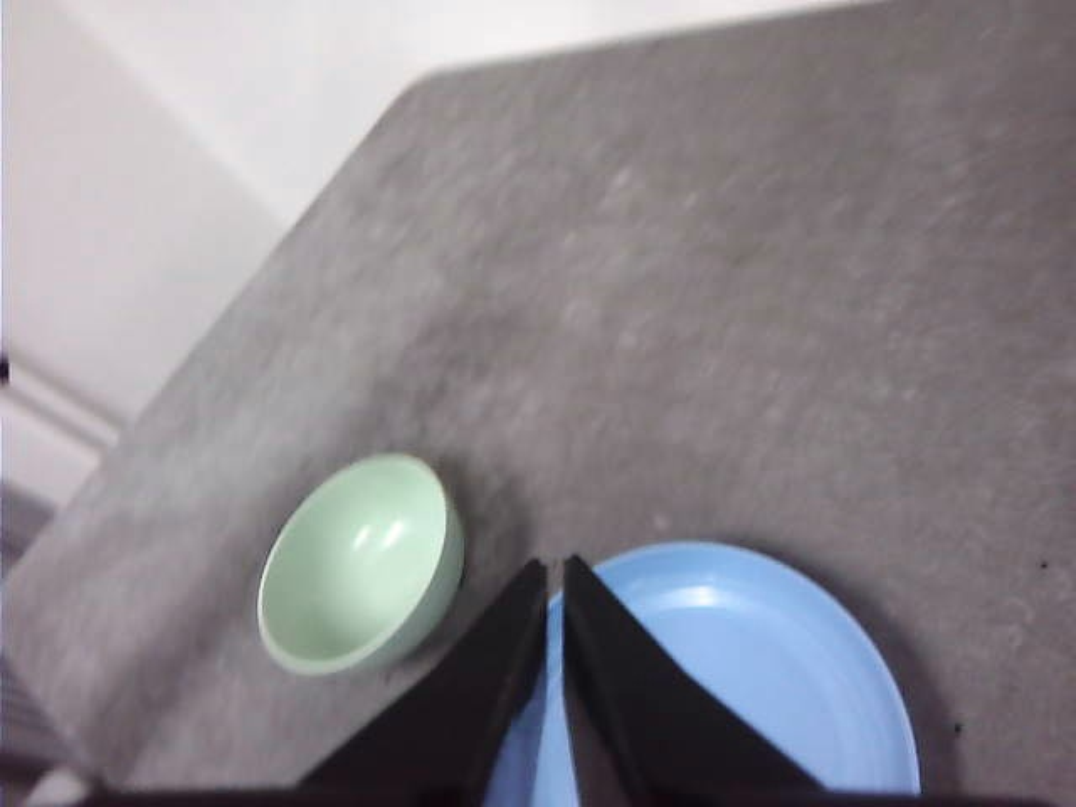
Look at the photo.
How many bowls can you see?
I can see one bowl.
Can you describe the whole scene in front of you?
I'm looking at a mottled grey-brown surface at a tilted angle, with pale walls or panels behind it. An empty light green bowl sits on the left, and a blue plate lies to its right. My two dark gripper fingers come up from the bottom of the view and cover part of the plate.
Estimate the green bowl located at <362, 564>'s real width, not how big it looks in the image. [cm]
14
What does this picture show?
It shows a pale green bowl and a blue plate on a grey-brown surface, with my dark gripper fingers in front of the plate.
